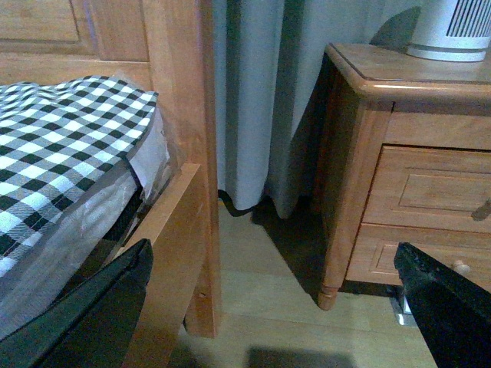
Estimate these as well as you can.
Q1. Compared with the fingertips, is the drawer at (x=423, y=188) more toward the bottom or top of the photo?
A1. top

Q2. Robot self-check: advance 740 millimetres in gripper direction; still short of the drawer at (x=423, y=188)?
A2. nope

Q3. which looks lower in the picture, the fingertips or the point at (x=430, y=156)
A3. the fingertips

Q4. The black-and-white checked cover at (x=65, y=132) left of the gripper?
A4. yep

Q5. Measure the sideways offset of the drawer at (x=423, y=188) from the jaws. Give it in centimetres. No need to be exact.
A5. right 26 centimetres

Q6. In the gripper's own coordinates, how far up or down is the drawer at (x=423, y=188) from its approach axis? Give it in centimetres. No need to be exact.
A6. down 16 centimetres

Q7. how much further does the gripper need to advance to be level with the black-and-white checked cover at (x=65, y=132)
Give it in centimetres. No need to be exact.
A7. 16 centimetres

